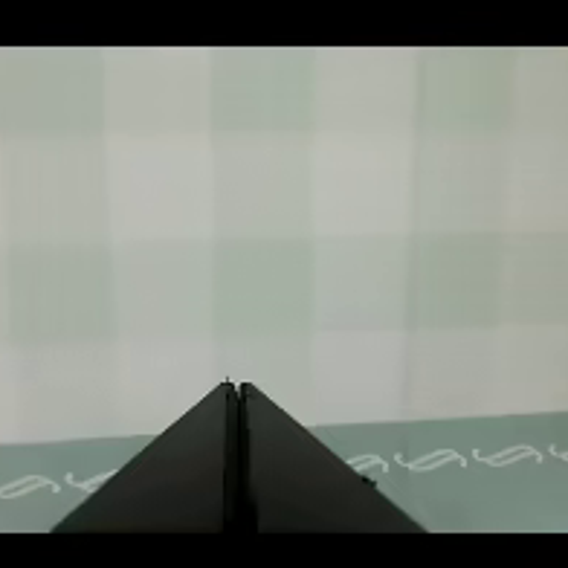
(1) How far is the surface at (42, 456) to the surface at (502, 236)? In mm, please. Number only.
Solution: 213
(2) Report the depth value at the surface at (134, 288). In mm, please. Number only.
Solution: 277
(3) Need depth of the surface at (71, 360) from the camera. In mm, please. Number only.
Solution: 277
(4) Tell me the distance between the surface at (134, 288) and the surface at (50, 282). In mm, please. Number only.
Solution: 33
(5) Tell me if the surface at (143, 305) is beyond 190mm from the camera. Answer yes or no.
Solution: yes
(6) Give the depth of the surface at (42, 456) relative to the camera. In mm, please. Number only.
Solution: 281
(7) Distance of the surface at (50, 282) from the lens? In mm, please. Number only.
Solution: 271
(8) Quick one: depth of the surface at (502, 236)? In mm, please. Number only.
Solution: 297
